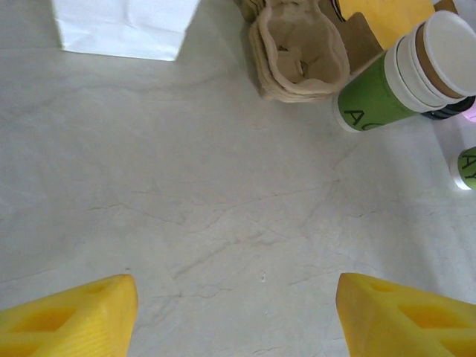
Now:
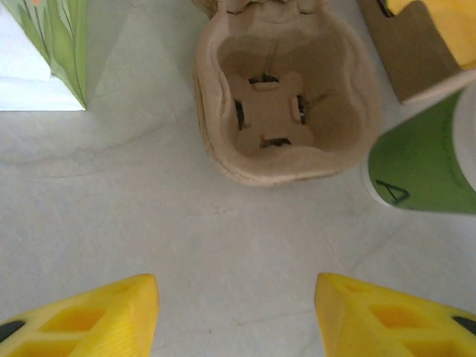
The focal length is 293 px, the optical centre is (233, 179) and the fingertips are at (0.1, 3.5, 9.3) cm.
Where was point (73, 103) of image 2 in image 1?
[172, 54]
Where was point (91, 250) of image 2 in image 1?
[185, 146]
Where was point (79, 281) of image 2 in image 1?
[180, 164]
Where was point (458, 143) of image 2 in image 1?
[387, 74]
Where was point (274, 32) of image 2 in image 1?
[293, 19]
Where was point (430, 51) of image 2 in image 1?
[366, 40]
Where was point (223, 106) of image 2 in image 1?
[275, 53]
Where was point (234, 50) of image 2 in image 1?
[271, 28]
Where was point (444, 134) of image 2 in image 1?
[380, 73]
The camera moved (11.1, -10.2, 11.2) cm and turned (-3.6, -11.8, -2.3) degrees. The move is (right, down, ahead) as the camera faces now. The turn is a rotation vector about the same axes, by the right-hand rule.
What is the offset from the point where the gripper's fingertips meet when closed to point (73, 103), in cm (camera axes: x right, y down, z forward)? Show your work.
In image 1: (172, 54)
Lens distortion: small
With the camera's turn undone = (172, 54) rotated by (3.6, 11.8, 2.3) degrees = (238, 33)
Parallax in x = 238 - 73 = 165 px
Pixels from centre = 238 - 233 = 5 px
Depth = (focal length * move right - pixels from centre * move ahead) / parallax = (293 * 11.1 - 5 * 11.2) / 165 = (3252.3 - 56) / 165 = 3196.3 / 165 = 19.4 cm
Right of the camera ≈ -10.8 cm
Down from the camera ≈ -5.1 cm
From the fingertips = (right, down, depth) - fingertips = (-10.8, -5.1, 19.4) - (0.1, 3.5, 9.3) = (-10.9, -8.6, 10.1) cm
Between the fingers? no
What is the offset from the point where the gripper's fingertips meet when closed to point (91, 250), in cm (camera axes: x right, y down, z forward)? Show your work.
In image 1: (185, 146)
Lens distortion: small
With the camera's turn undone = (185, 146) rotated by (3.6, 11.8, 2.3) degrees = (247, 127)
Parallax in x = 247 - 91 = 156 px
Pixels from centre = 247 - 233 = 14 px
Depth = (focal length * move right - pixels from centre * move ahead) / parallax = (293 * 11.1 - 14 * 11.2) / 156 = (3252.3 - 156.8) / 156 = 3095.5 / 156 = 19.8 cm
Right of the camera = (x - centre x) * depth / focal length = (91 - 233) * 19.8 / 293 = -9.6 cm
Down from the camera = (y - centre y) * depth / focal length = (250 - 179) * 19.8 / 293 = 4.8 cm
From the fingertips = (right, down, depth) - fingertips = (-9.6, 4.8, 19.8) - (0.1, 3.5, 9.3) = (-9.7, 1.3, 10.5) cm
Between the fingers? no
